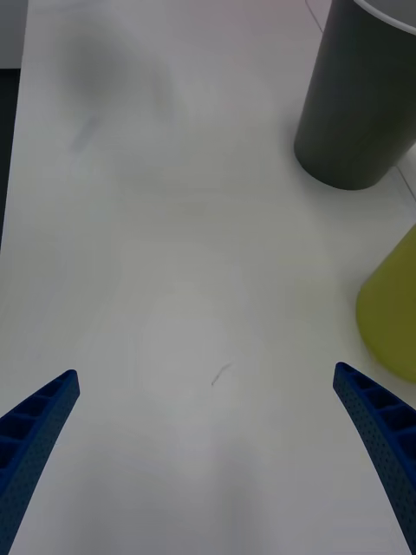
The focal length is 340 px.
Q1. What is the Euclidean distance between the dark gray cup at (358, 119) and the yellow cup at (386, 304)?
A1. 23.0 cm

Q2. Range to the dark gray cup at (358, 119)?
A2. 41.4 cm

